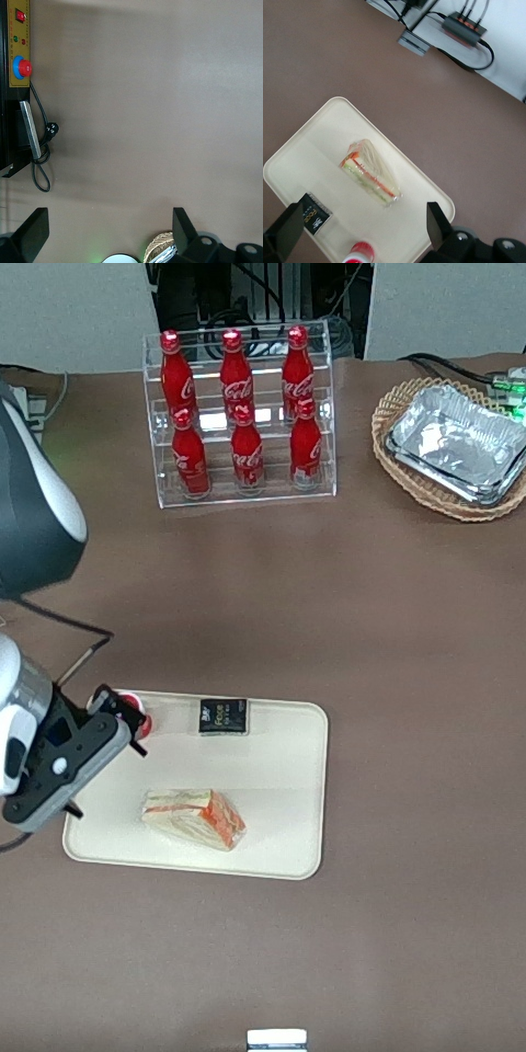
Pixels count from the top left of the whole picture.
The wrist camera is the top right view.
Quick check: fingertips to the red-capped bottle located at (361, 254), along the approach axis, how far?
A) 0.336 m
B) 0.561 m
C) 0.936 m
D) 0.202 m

D

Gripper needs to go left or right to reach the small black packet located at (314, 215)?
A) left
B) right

A

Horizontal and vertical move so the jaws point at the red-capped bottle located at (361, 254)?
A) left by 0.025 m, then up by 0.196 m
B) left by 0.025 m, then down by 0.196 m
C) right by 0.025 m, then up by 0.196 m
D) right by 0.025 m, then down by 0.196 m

B

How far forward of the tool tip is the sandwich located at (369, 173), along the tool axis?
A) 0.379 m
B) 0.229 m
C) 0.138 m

B

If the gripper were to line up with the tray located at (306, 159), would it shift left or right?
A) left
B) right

A

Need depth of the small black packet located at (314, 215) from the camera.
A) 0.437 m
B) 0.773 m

A

